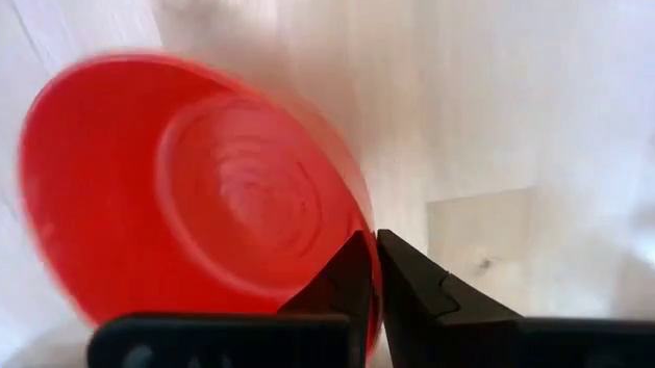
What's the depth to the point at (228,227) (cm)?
~14 cm
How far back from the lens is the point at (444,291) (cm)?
~6 cm
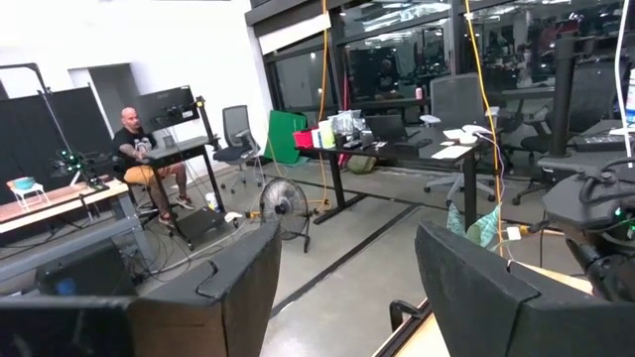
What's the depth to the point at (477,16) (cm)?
~357 cm
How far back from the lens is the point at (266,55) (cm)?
~566 cm
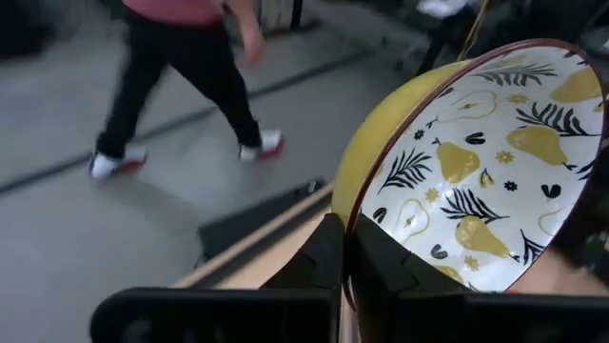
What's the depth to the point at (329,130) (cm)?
~203 cm
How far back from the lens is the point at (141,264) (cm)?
~124 cm
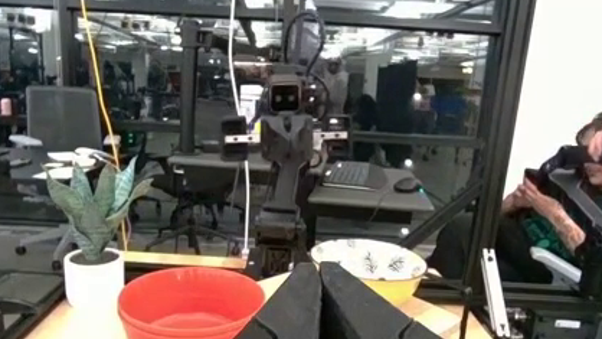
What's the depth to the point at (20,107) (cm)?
~349 cm
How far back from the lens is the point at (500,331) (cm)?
~78 cm
